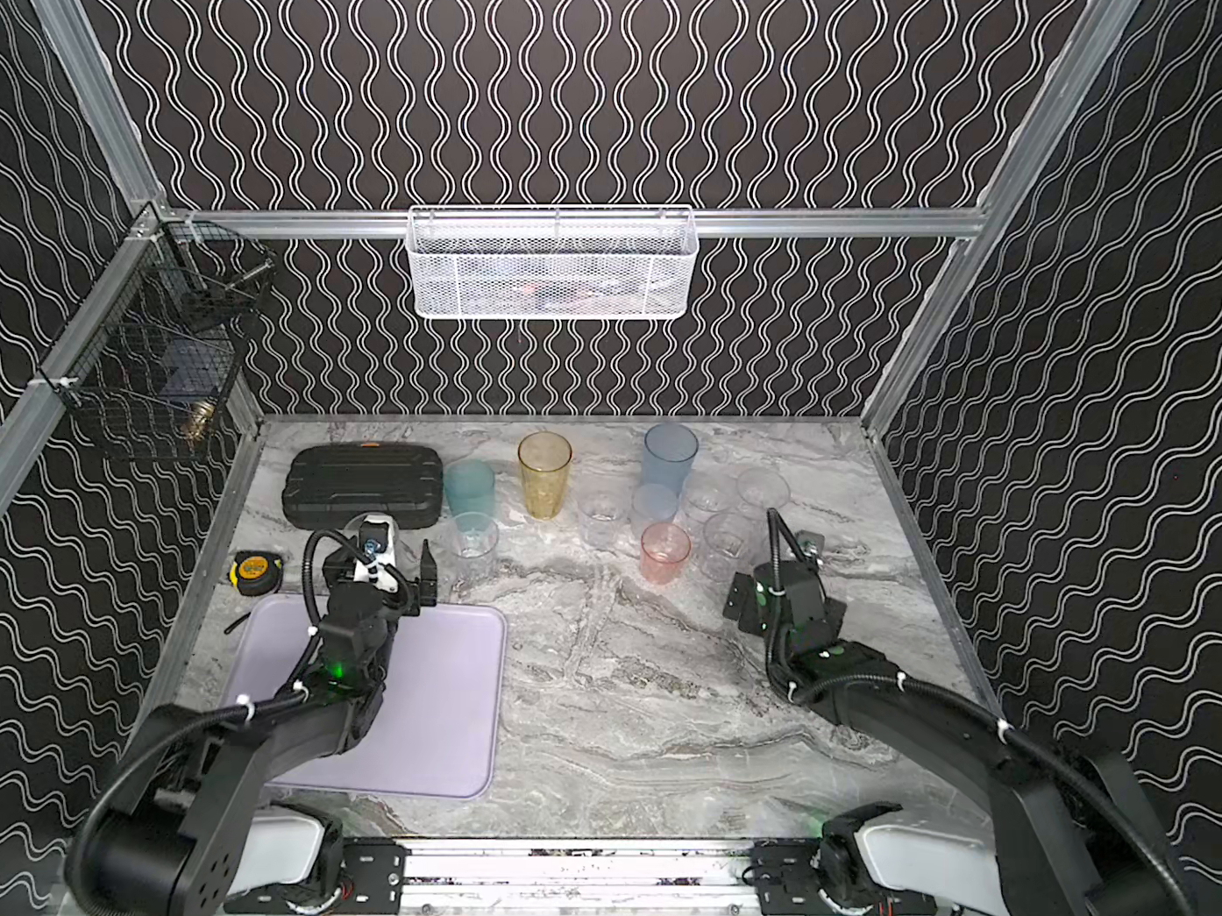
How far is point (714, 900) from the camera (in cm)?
74.7
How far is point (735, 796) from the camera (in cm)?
82.5
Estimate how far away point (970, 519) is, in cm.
98.4
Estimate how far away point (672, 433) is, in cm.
102.4
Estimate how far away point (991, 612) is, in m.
0.942
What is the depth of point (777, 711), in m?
0.889
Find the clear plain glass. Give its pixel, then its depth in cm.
(604, 507), 107.5 cm
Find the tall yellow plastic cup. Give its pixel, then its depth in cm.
(544, 460), 99.6 cm
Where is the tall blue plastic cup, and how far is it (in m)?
(670, 449), 0.994 m
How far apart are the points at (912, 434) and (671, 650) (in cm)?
61.0
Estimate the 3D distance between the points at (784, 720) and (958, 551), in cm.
41.8
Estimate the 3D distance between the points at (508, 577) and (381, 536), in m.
0.320
